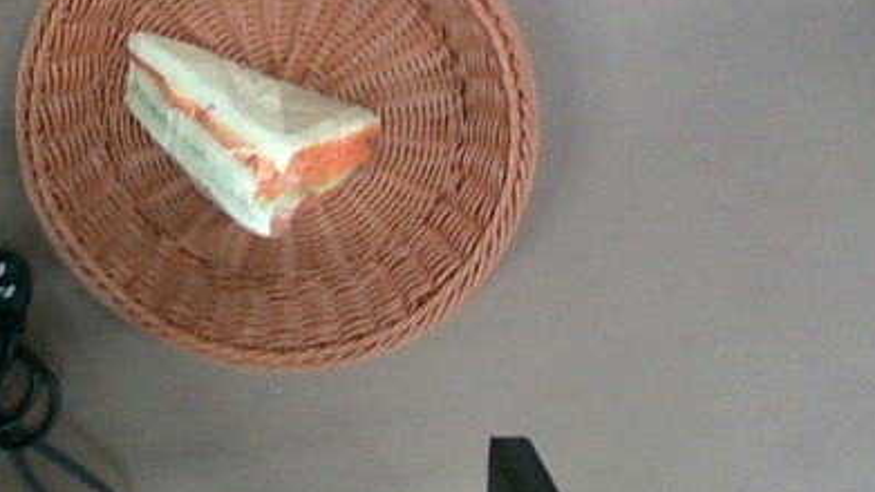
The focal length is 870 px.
Suppose the round reddish-brown wicker basket at [312, 320] gets the label 'smaller item' and the sandwich at [249, 124] gets 'larger item'. Is that labeling mistaken? -> yes
Would it be wrong to call the sandwich at [249, 124] the larger one compared with the round reddish-brown wicker basket at [312, 320]? -> yes
With x increasing rightward, is the step dx from the image centre to the beige tray at [278, 287] positive? -> no
